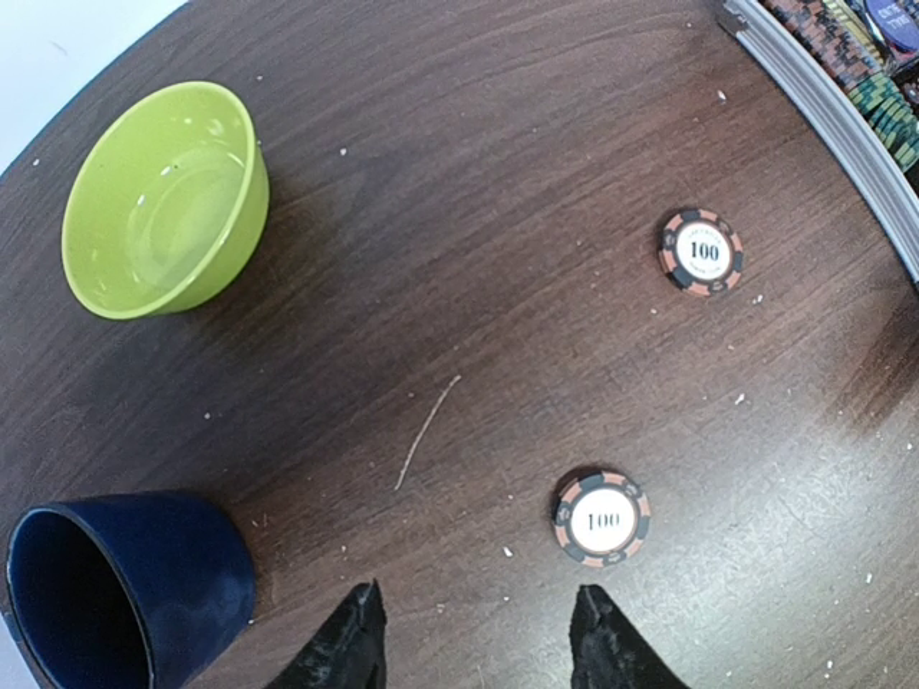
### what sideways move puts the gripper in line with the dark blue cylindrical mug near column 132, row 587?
left: 10.9 cm

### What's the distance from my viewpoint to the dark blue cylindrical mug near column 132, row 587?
approx. 11.6 cm

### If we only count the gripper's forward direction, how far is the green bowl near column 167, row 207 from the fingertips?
approx. 15.9 cm

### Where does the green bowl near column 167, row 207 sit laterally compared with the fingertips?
left: 16.2 cm

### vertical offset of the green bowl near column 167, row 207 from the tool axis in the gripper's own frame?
up: 7.2 cm

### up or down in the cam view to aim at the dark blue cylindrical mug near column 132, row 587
down

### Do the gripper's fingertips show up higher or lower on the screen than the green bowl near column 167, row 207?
lower

